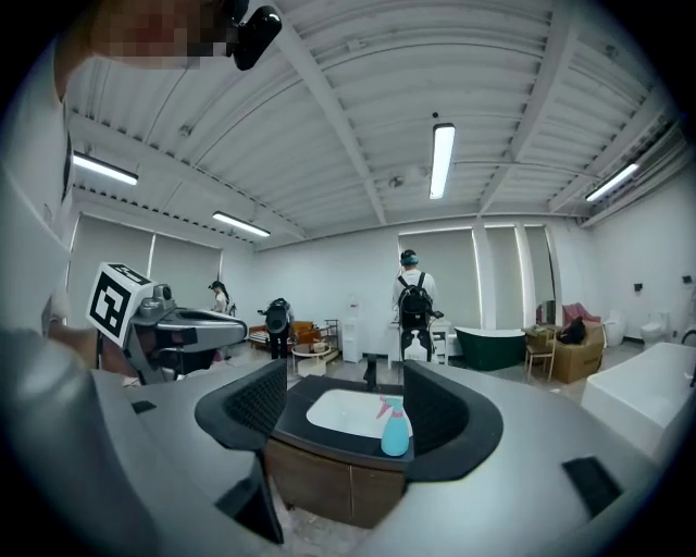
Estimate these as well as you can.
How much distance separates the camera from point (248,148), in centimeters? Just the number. 132.7
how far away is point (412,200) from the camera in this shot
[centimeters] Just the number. 257.7
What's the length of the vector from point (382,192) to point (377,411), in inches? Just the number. 104.5
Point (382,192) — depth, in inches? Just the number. 92.9
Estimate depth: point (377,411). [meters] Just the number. 0.571
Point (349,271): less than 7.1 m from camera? yes
